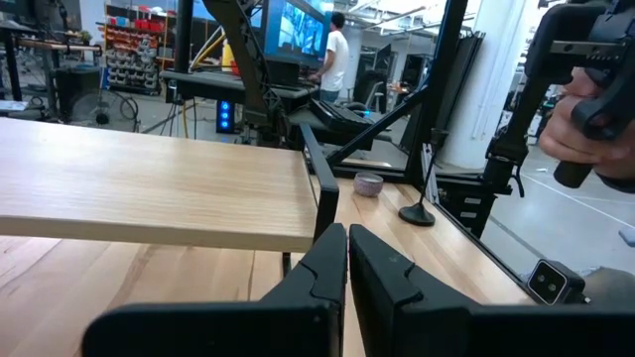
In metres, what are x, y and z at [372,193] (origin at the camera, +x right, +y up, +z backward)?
(0.110, -0.026, -0.680)

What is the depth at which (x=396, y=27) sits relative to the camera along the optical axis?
355.1 cm

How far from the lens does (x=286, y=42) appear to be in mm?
1055

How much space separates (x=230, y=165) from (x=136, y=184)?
0.277ft

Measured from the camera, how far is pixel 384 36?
358.7 centimetres

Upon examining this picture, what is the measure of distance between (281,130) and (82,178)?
502 mm

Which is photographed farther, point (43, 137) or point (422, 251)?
point (422, 251)

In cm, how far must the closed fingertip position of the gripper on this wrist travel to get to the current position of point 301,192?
14.9

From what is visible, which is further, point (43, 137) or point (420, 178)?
point (420, 178)

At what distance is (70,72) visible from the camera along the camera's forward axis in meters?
2.729

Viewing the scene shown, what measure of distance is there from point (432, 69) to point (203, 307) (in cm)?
76.9

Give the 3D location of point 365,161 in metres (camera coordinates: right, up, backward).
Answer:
(0.118, 0.053, -0.839)

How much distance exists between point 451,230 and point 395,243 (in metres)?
0.144

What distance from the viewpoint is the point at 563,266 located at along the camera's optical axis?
0.404 metres

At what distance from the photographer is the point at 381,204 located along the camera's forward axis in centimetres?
64.2

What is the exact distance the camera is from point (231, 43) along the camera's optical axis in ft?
1.879

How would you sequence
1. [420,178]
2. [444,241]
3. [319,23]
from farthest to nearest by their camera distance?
[319,23], [420,178], [444,241]

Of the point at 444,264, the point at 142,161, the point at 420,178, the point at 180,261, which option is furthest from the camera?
the point at 420,178

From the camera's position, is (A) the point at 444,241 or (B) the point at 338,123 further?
(B) the point at 338,123

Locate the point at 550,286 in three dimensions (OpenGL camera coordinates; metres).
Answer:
(0.288, -0.131, -0.399)

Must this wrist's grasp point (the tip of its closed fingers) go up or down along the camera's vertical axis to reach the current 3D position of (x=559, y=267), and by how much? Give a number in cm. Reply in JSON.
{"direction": "down", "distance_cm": 8.8}

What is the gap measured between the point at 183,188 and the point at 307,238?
3.99 inches

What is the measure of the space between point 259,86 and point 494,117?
3.447 meters

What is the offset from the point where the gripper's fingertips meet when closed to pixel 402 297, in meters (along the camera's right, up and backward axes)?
(0.005, -0.003, 0.049)

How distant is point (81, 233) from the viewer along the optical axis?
17.3cm

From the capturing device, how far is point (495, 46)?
334.0cm

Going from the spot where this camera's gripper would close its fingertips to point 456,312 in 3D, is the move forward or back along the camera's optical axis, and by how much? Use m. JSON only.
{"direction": "back", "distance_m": 0.069}
